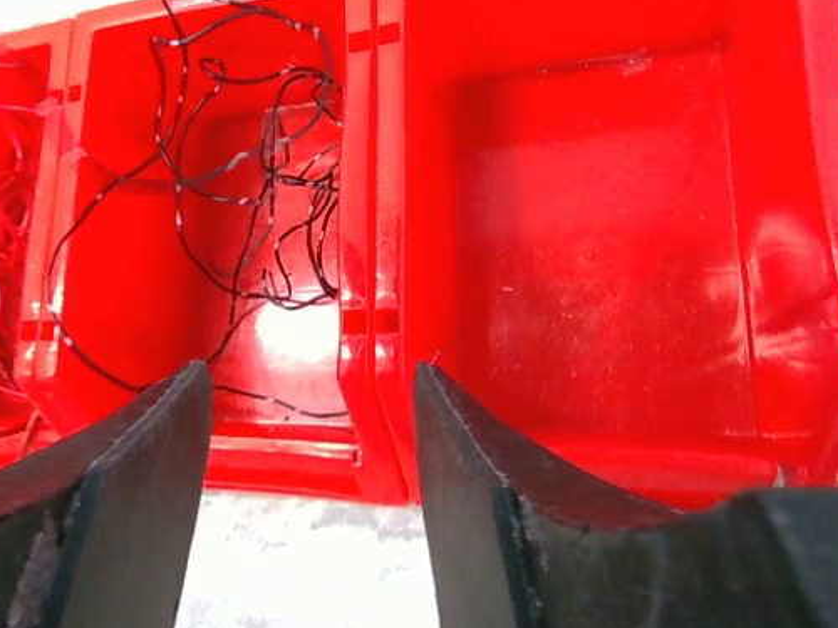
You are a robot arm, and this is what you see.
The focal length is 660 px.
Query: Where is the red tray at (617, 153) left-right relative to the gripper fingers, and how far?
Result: right: 110 mm
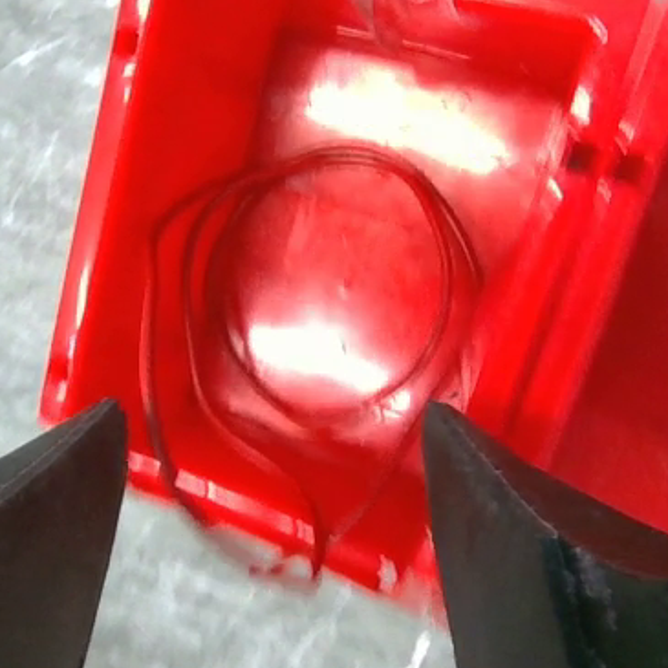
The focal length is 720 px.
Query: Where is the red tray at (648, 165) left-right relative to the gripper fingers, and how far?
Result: right: 77 mm
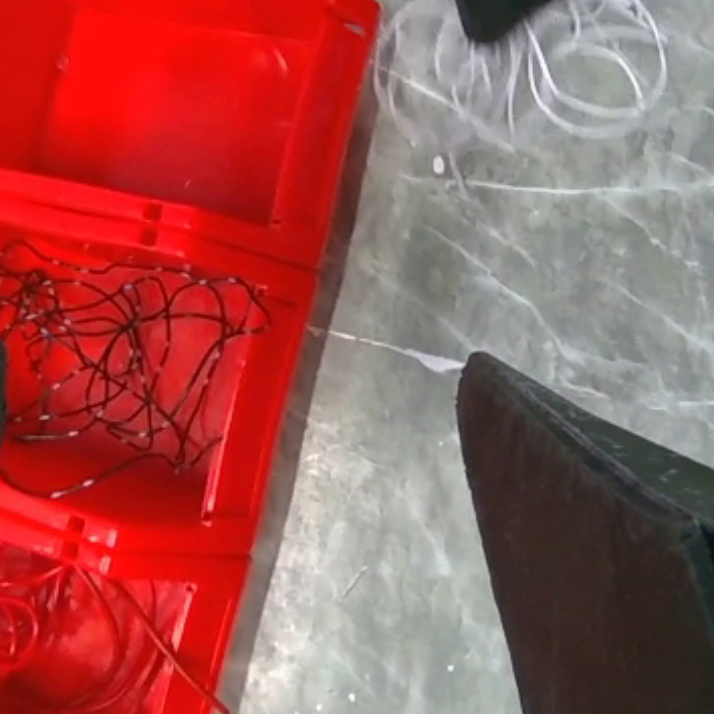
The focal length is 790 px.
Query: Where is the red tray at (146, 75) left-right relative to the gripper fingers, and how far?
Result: left: 55 mm
